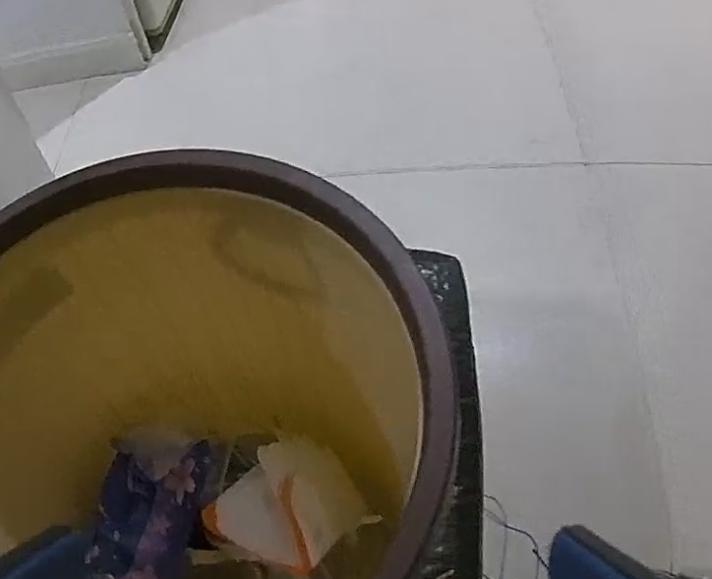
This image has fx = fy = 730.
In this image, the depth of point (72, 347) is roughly 0.374 metres.
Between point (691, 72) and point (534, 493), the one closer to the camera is point (534, 493).
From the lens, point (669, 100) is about 1.052 metres away.
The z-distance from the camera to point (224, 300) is 0.382 metres.
